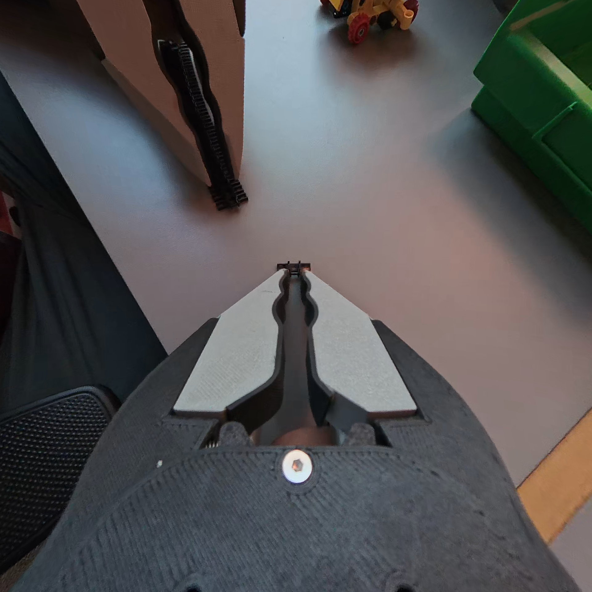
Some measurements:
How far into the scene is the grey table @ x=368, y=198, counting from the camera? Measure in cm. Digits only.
17.3
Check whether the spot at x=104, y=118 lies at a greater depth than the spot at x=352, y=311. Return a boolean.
true
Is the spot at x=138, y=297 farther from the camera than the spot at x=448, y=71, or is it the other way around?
spot at x=448, y=71
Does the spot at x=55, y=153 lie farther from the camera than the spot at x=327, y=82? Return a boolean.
false
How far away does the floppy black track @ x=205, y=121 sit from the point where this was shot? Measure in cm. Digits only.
16.0
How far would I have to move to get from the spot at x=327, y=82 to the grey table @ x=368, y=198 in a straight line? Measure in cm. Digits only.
10.4
